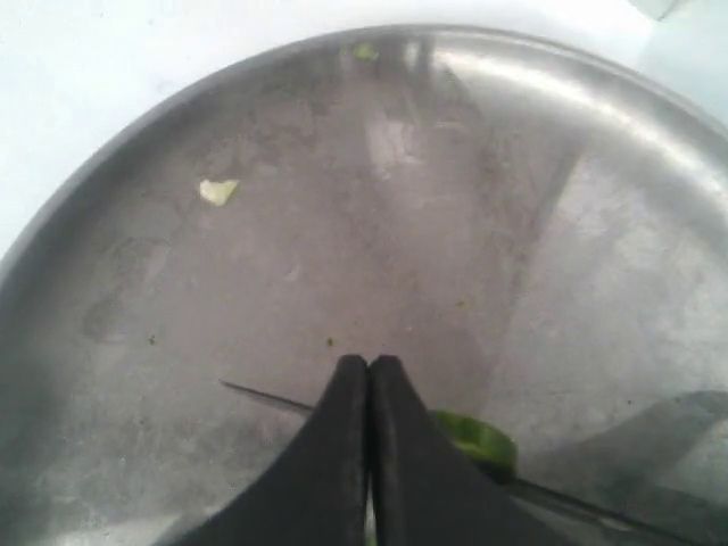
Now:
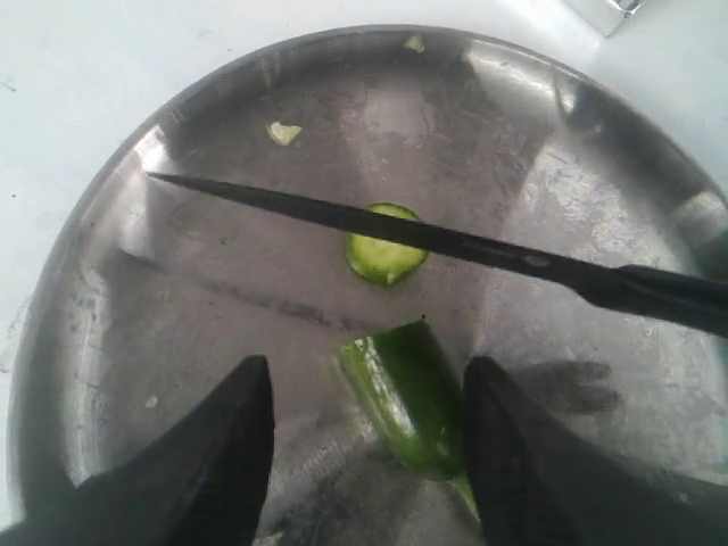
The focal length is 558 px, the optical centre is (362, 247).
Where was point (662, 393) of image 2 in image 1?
out of view
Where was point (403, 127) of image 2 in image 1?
[365, 157]
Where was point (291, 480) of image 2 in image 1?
out of view
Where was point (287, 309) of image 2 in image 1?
[236, 416]
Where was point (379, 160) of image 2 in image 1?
[339, 204]
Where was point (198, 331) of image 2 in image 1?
[128, 460]
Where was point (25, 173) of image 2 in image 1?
out of view
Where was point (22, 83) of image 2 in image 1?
out of view
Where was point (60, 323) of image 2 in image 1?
out of view
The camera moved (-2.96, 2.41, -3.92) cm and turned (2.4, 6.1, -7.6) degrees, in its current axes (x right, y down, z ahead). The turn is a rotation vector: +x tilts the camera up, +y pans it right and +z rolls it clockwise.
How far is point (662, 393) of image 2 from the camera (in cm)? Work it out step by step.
Match in image 1: out of view, so can't triangulate
Depth ~ 19.6 cm
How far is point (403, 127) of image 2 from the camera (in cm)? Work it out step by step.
Match in image 1: (365, 157)
Lens distortion: small
Corrected for the turn = (365, 157) rotated by (-2.4, -6.1, 7.6) degrees = (316, 178)
Shift in x = 316 - 403 = -87 px
Pixels from centre = 316 - 362 = -46 px
Depth = (focal length * move right - pixels from centre * move ahead) / shift = (558 * (-2.96) - (-46) * (-3.92)) / (-87) = (-1651.68 - 180.32) / (-87) = -1832 / (-87) = 21.1 cm
